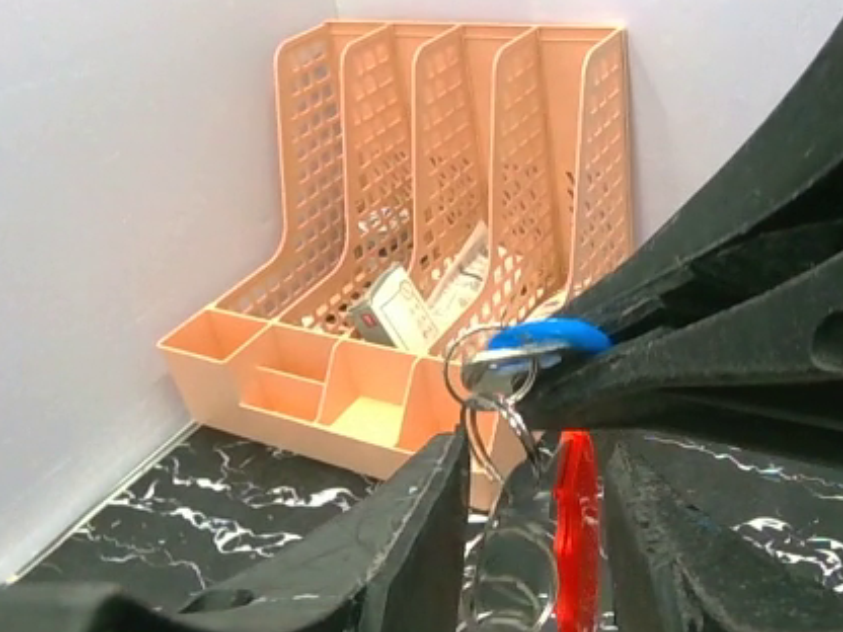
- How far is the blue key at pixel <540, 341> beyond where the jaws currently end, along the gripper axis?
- Roughly 0.6in.
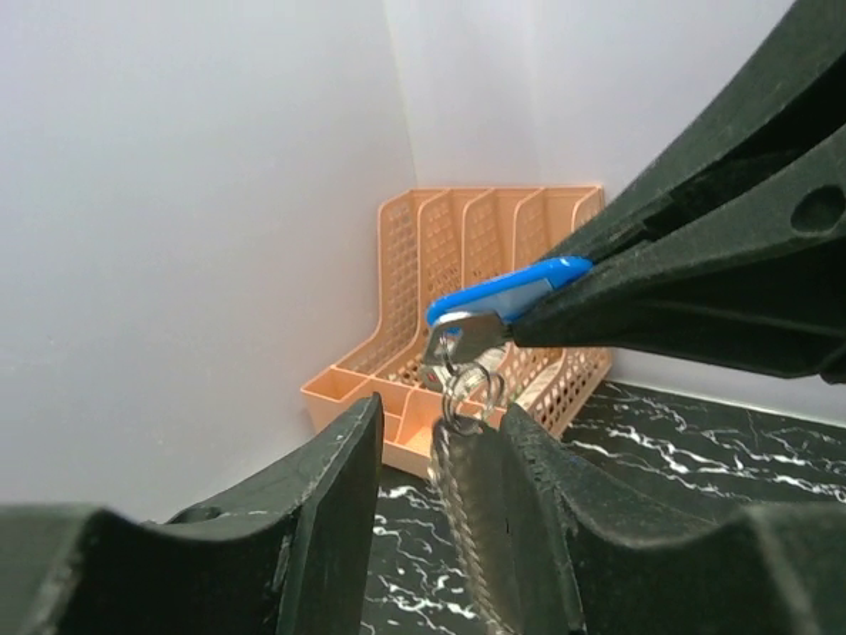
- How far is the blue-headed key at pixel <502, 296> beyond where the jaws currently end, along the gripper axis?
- Roughly 0.9in.
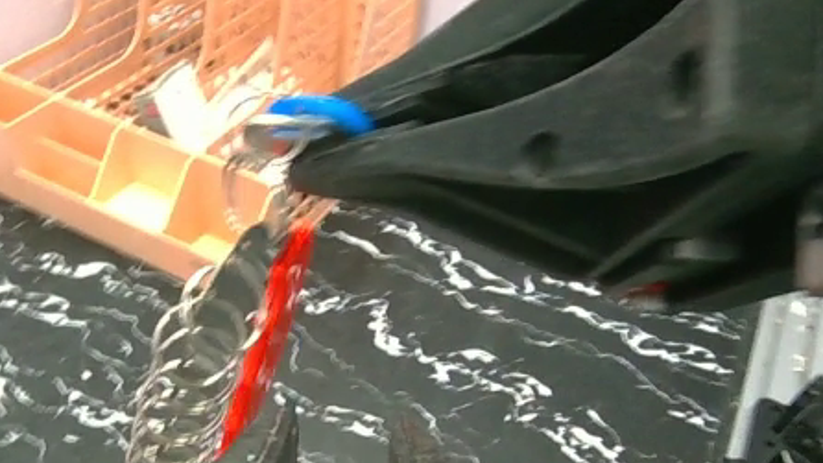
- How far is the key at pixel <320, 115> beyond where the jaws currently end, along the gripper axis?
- Roughly 2.2in.
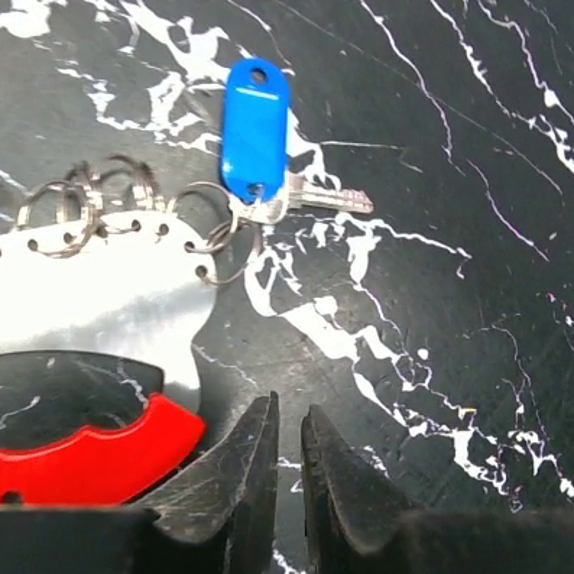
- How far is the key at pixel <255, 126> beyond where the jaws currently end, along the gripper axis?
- Roughly 3.7in.
